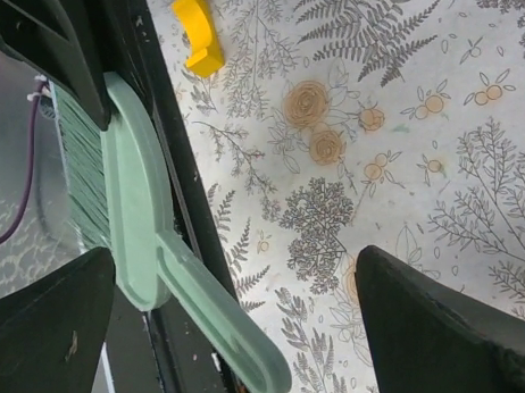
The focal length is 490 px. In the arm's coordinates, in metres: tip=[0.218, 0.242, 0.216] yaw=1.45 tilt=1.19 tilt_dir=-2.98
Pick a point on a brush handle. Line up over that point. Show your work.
Brush handle: pixel (251, 354)
Spot straight below the gripper: (421, 285)
Offset right in the picture ~ -0.001 m
Offset up in the picture ~ -0.029 m
Picture right, in the arm's axes = (cos(yaw), sin(yaw)) = (cos(1.45), sin(1.45)) = (0.121, 0.993)
Picture up, in the arm's axes = (-sin(yaw), cos(yaw)) = (-0.993, 0.121)
Move = offset right * picture right + offset up * picture up = -0.001 * (0.121, 0.993) + (-0.029) * (-0.993, 0.121) = (0.029, -0.005) m
Target = tip + move = (0.218, 0.242) + (0.029, -0.005) = (0.247, 0.237) m
Length of the move = sqrt(0.029**2 + (-0.005)**2) = 0.029 m
Already lined up (within 0.02 m)? 0.029 >= 0.02, so no
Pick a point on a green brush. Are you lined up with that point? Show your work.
Green brush: pixel (114, 161)
Spot straight below the gripper: (421, 285)
Offset right in the picture ~ -0.072 m
Offset up in the picture ~ 0.047 m
Picture right, in the arm's axes = (cos(yaw), sin(yaw)) = (cos(1.45), sin(1.45)) = (0.121, 0.993)
Picture up, in the arm's axes = (-sin(yaw), cos(yaw)) = (-0.993, 0.121)
Move = offset right * picture right + offset up * picture up = -0.072 * (0.121, 0.993) + 0.047 * (-0.993, 0.121) = (-0.055, -0.066) m
Target = tip + move = (0.218, 0.242) + (-0.055, -0.066) = (0.163, 0.176) m
Length of the move = sqrt((-0.055)**2 + (-0.066)**2) = 0.086 m
Lined up (within 0.02 m)? 0.086 >= 0.02, so no
